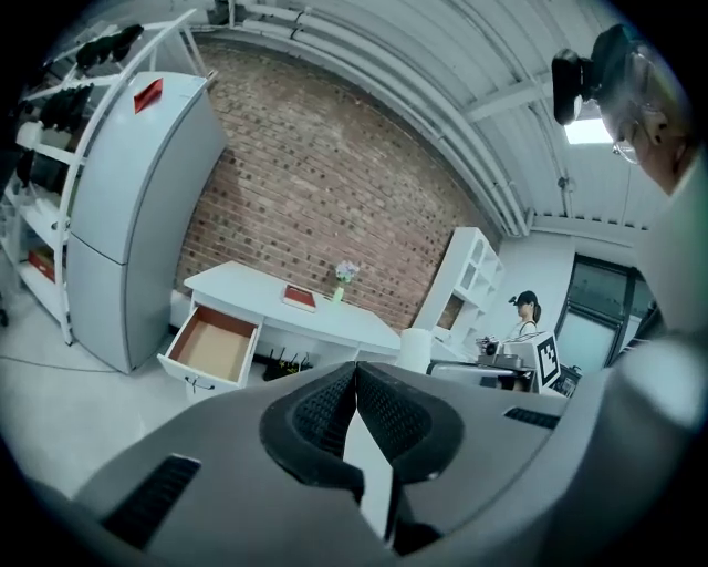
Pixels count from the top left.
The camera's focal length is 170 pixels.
Guess how far point (337, 254) is from the lens. Answer: 1.40 m.
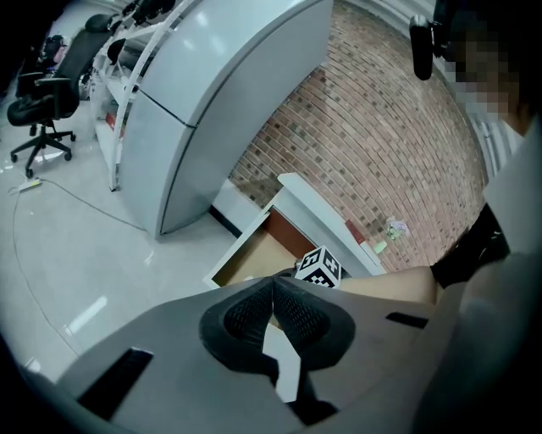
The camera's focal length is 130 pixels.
Guess how far point (306, 209) is from the lens. Answer: 0.39 m.
